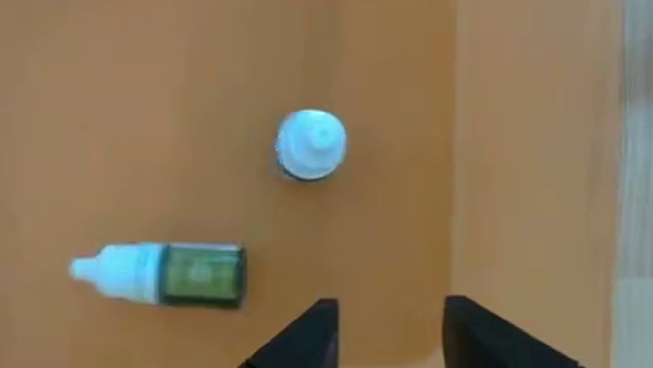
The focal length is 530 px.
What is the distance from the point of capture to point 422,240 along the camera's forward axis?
0.174m

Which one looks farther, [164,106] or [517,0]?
[517,0]

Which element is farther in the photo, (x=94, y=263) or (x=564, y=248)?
(x=564, y=248)

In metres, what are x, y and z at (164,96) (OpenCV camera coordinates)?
(-0.049, -0.026, 0.161)

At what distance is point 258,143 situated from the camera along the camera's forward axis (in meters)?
0.166

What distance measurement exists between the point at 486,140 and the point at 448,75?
25mm

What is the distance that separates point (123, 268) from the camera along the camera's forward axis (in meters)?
0.144

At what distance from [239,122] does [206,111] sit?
0.41 inches

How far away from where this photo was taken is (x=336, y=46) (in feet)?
0.562

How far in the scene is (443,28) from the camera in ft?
0.584

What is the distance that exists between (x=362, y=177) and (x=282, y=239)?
0.106 ft

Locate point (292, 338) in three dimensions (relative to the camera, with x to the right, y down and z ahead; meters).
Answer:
(-0.005, 0.024, 0.081)

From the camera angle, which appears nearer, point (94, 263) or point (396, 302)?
point (94, 263)

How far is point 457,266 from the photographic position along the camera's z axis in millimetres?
175

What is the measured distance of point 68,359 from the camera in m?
0.152

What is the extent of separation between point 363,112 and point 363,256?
0.047 metres

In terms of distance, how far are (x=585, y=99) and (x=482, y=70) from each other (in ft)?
0.133

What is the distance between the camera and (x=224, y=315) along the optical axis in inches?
6.34

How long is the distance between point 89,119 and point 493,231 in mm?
134

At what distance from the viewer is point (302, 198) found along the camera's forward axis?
0.548ft

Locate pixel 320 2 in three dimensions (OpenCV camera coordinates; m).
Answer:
(-0.002, -0.057, 0.171)
